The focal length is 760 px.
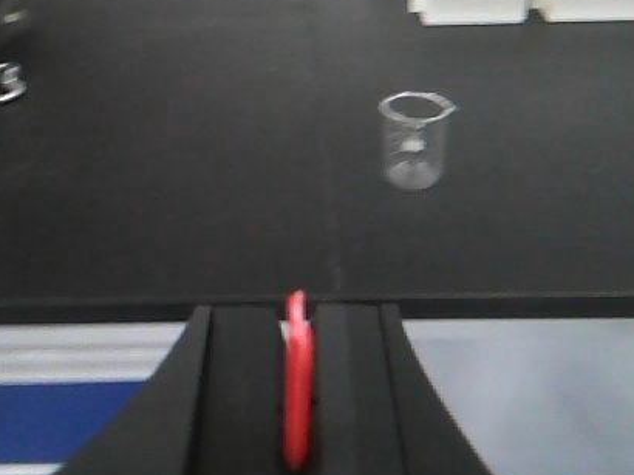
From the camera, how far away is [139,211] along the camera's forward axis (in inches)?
25.37

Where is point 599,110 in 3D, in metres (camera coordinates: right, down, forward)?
(0.288, -0.130, 0.782)

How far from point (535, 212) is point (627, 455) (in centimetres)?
87.3

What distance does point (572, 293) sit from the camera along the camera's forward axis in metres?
0.559

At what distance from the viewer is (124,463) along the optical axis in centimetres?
8.2

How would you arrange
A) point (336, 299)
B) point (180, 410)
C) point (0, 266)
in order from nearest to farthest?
point (180, 410), point (336, 299), point (0, 266)

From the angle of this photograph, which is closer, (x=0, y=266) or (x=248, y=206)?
(x=0, y=266)

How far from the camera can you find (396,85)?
82.8 centimetres

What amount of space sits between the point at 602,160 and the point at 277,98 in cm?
33.0

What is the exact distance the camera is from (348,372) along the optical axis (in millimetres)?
102

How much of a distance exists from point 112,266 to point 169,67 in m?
0.363

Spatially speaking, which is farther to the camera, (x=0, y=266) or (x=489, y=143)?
(x=489, y=143)

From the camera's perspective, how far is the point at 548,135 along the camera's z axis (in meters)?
0.738

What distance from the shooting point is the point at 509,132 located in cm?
74.4

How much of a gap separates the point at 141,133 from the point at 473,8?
46.9 cm

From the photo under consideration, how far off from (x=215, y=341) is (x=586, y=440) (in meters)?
1.327

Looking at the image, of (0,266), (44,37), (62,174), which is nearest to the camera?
(0,266)

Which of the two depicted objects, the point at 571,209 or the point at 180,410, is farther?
the point at 571,209

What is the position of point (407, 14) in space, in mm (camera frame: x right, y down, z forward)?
(121, -296, 998)

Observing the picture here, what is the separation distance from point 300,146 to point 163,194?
143 millimetres

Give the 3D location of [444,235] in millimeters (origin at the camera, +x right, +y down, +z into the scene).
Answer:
(102, -1, 614)

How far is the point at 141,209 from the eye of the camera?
2.121ft

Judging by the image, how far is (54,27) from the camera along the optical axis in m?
0.973
